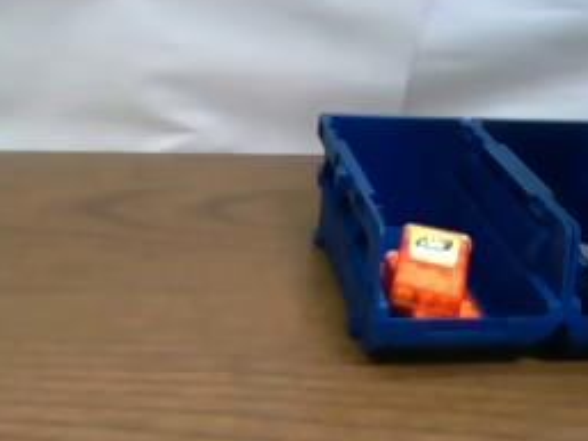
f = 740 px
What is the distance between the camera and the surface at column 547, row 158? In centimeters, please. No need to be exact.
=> 53
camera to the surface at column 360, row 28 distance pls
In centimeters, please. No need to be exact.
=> 59
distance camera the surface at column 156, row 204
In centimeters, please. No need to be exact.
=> 53
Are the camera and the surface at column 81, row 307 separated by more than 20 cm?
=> yep
